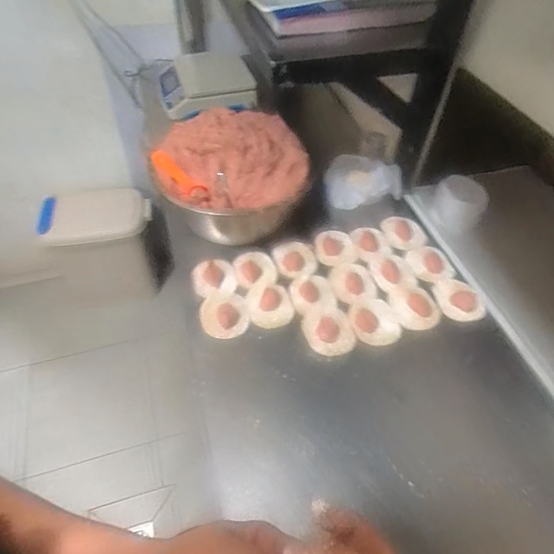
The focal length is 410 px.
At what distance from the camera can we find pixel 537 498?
50.4 centimetres

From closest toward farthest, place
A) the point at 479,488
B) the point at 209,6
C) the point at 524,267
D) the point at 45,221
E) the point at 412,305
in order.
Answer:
the point at 479,488, the point at 412,305, the point at 524,267, the point at 209,6, the point at 45,221

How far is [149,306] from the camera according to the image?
5.398 feet

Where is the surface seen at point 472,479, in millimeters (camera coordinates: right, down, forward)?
(243, 252, 515)

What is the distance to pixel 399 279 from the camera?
0.712 meters

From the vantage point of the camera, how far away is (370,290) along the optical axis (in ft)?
2.292

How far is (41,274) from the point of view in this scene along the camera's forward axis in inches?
68.51

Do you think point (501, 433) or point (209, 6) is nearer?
point (501, 433)

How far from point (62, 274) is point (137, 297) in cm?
34.2

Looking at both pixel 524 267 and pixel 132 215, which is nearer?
pixel 524 267

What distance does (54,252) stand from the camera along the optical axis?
170.2cm

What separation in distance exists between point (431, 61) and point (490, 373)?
1.604 ft

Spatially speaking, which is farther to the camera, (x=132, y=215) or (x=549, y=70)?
(x=132, y=215)

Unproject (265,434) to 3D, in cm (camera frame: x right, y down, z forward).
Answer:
(-1.6, 21.0, 55.2)

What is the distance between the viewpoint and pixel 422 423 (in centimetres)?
55.5

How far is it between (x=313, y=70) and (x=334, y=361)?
0.443 m

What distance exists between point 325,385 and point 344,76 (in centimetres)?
49.0

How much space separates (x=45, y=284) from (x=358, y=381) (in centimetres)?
161.4

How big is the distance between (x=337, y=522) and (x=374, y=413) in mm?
355

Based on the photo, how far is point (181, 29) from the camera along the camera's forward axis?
3.894 ft

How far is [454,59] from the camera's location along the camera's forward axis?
0.645 meters

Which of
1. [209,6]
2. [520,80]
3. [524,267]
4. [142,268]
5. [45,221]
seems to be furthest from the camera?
[142,268]

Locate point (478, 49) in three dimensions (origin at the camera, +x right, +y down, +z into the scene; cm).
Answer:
(29.9, -33.9, 61.6)
